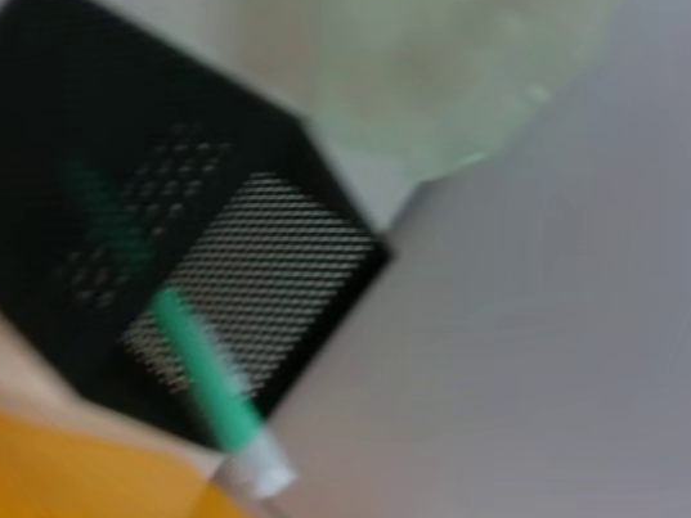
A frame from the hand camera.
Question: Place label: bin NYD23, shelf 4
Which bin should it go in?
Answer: Bin NYD23

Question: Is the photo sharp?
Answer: No, the whole image is quite blurry.

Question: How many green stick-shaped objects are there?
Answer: One

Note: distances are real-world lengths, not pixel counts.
Question: For the log: distance between pixel <674, 467> and pixel <254, 392>?
Answer: About 213 mm apart.

Question: Work out how far pixel <422, 375> is from pixel <442, 391>.
Answer: Estimated: 13 mm.

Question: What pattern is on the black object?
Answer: A mesh of small holes

Question: Measure how far pixel <8, 450> and the green-and-white glue located at <211, 393> are from each other.
Answer: Best guess: 95 mm.

